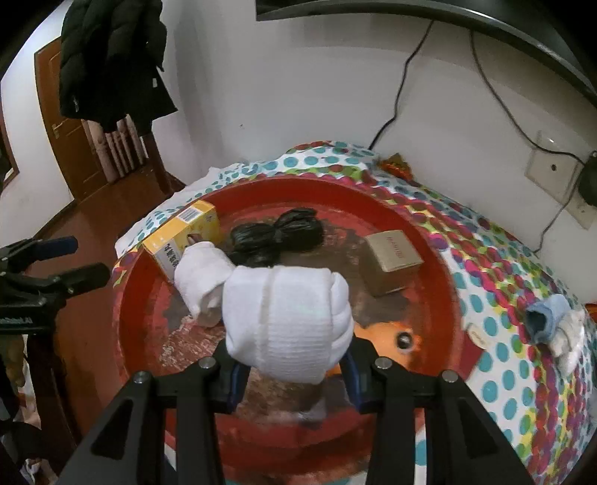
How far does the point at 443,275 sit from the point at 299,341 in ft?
0.603

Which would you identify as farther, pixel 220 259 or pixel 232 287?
pixel 220 259

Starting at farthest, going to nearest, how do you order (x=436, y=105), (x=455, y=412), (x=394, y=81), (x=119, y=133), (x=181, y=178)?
1. (x=119, y=133)
2. (x=181, y=178)
3. (x=394, y=81)
4. (x=436, y=105)
5. (x=455, y=412)

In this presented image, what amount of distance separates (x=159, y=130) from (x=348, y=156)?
1557 millimetres

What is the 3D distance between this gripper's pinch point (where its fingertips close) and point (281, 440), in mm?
99

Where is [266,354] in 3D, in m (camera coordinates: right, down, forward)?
(-0.009, 0.031, 0.070)

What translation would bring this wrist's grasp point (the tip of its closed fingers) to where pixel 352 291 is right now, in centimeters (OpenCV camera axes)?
(5.6, -0.3, 9.0)

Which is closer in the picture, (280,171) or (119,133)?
(280,171)

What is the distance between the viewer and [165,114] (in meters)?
0.673

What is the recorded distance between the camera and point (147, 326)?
191mm

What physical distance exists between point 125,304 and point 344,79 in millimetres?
499

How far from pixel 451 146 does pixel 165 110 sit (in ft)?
3.134

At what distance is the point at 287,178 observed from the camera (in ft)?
0.966

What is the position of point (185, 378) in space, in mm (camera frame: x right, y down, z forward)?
(-38, 42, 66)

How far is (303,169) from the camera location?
0.361m

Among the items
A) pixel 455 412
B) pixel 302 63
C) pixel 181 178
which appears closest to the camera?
pixel 455 412

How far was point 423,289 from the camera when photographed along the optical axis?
0.208m

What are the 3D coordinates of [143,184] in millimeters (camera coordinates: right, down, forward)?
(-1452, -714, 1781)

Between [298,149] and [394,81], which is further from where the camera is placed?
[298,149]

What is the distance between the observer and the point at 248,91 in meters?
0.522

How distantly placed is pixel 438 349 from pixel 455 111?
1.148 ft

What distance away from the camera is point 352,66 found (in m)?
0.309

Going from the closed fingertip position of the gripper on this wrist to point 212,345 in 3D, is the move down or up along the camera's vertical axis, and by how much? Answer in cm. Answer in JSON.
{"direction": "down", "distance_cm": 4.1}

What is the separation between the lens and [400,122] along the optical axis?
32.6 centimetres

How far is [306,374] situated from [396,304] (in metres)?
0.165

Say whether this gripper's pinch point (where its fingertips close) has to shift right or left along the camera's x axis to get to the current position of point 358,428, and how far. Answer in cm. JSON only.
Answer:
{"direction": "right", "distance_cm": 4.7}

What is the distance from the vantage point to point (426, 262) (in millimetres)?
210
